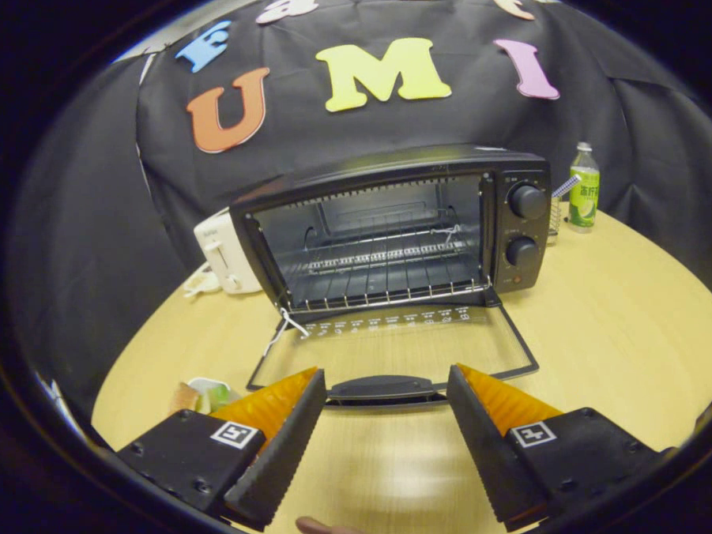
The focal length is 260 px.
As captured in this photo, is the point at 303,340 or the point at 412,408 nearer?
the point at 412,408

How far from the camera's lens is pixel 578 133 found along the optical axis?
446mm

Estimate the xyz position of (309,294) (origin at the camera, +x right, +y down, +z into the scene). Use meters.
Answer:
(-0.059, 0.039, 0.321)

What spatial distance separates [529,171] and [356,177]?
0.159 metres

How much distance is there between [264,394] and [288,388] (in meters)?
0.015

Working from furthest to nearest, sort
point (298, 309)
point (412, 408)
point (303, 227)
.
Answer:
point (303, 227) → point (298, 309) → point (412, 408)

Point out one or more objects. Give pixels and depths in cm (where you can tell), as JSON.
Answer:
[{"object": "toaster oven", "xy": [390, 219], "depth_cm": 45.6}, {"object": "wire rack", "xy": [382, 271]}, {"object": "white dish", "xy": [212, 392]}, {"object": "green-labelled bottle", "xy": [584, 189], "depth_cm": 29.4}, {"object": "white toaster", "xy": [224, 255], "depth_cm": 39.5}]

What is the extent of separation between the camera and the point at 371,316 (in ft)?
0.980

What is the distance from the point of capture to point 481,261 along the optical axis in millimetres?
247

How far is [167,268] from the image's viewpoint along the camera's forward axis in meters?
0.782

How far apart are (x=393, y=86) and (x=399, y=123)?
0.139 meters

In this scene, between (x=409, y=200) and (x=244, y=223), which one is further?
(x=409, y=200)

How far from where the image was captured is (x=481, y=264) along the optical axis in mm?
249

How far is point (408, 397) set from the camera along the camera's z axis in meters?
0.172

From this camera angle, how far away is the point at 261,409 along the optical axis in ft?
0.305

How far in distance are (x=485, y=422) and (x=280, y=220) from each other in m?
0.308

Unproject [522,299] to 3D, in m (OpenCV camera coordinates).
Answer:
(0.192, 0.043, 0.254)

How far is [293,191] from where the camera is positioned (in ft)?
0.743
